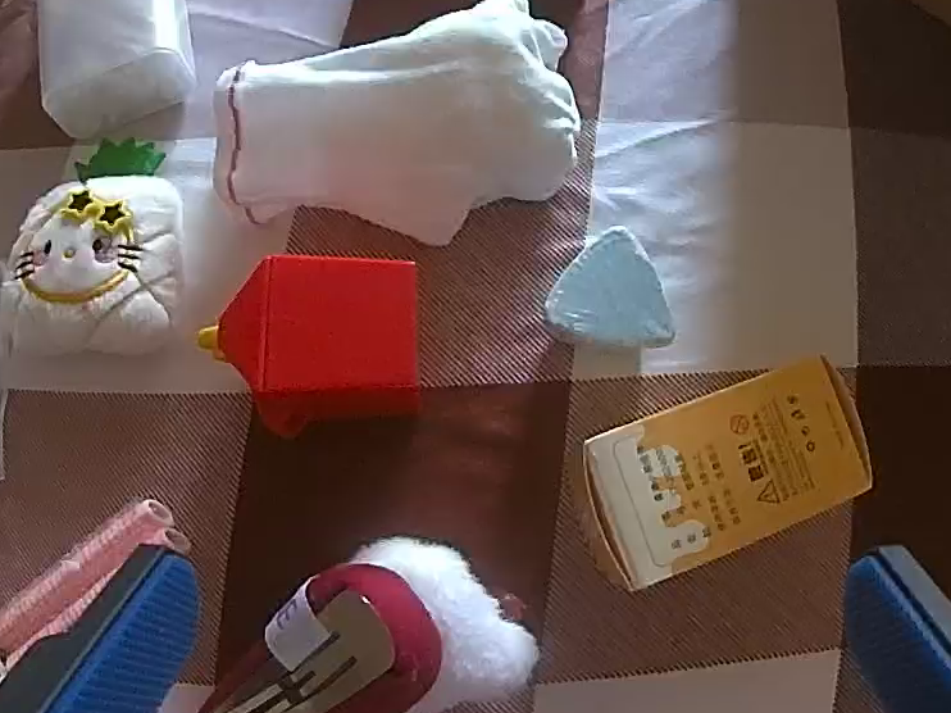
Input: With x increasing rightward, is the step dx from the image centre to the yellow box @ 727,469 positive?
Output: yes
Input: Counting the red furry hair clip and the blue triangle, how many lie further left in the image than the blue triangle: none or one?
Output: one
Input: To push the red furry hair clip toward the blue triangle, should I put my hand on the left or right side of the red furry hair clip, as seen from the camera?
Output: left
